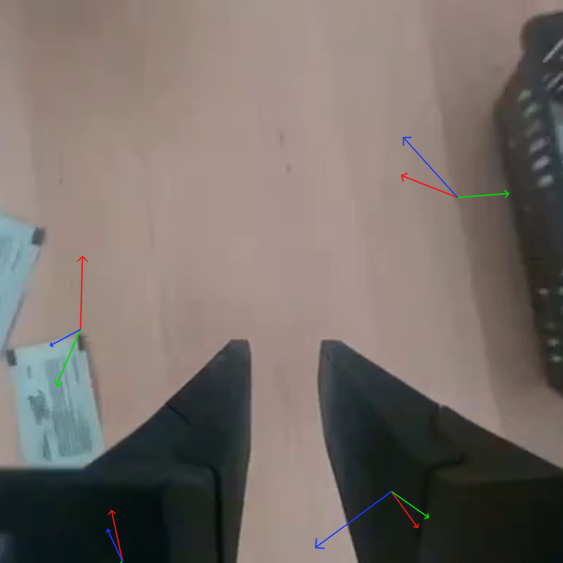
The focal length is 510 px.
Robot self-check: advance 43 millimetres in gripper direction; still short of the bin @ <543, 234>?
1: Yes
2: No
1
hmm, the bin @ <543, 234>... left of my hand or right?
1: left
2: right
2
